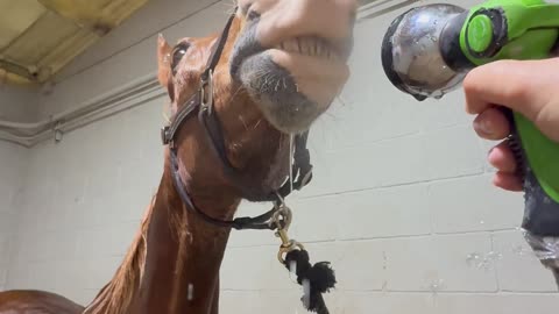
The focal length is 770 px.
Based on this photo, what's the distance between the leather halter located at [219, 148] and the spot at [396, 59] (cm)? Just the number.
38.5

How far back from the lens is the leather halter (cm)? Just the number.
113.5

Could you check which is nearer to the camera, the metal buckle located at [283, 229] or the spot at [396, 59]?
spot at [396, 59]

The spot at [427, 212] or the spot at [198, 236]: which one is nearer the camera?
spot at [198, 236]

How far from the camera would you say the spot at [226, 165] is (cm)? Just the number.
113.0

